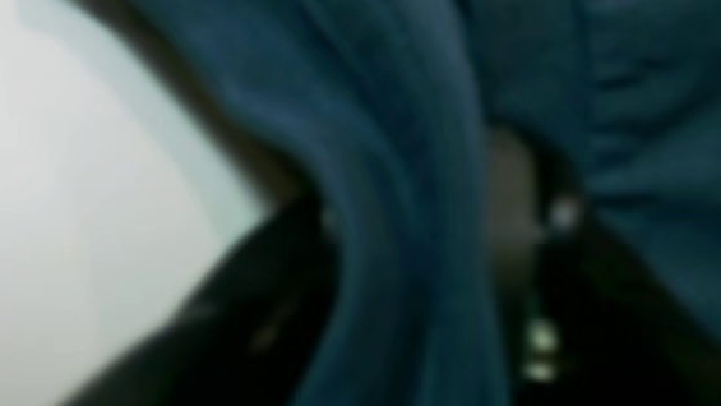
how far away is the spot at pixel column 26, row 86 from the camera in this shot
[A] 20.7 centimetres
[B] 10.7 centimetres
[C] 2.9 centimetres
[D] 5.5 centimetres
B

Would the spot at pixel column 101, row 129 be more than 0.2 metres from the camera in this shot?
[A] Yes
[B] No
B

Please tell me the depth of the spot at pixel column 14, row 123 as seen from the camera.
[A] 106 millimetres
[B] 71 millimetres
A

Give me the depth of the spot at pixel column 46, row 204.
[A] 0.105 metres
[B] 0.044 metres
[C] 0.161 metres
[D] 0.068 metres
A

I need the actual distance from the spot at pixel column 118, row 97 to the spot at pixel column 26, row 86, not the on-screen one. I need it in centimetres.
1.2 centimetres

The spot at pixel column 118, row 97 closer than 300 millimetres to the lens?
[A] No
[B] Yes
B

